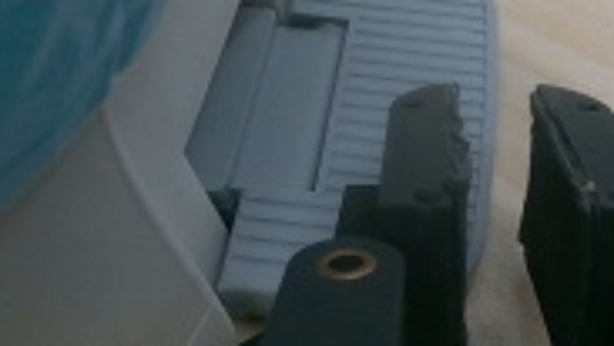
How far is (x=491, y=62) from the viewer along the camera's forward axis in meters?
0.160

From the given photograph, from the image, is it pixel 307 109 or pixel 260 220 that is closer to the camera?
pixel 260 220

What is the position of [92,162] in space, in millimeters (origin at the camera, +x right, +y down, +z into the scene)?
(-23, -1, 85)

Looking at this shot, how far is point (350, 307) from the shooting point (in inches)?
2.68

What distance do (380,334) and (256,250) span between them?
68 millimetres

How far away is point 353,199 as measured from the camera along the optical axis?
0.303ft

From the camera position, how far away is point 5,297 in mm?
80

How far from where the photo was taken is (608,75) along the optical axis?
162 mm

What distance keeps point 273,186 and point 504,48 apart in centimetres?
7.0

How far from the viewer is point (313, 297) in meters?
0.070

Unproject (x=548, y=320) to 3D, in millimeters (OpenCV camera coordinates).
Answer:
(31, 19, 93)

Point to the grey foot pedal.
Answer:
(387, 82)

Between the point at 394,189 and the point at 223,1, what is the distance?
0.255 ft

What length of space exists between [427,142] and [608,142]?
0.023 metres

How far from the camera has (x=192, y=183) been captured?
0.418ft

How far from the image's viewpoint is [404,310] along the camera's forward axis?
6.8 cm

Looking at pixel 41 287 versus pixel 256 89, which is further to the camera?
pixel 256 89

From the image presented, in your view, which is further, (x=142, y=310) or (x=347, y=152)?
(x=347, y=152)
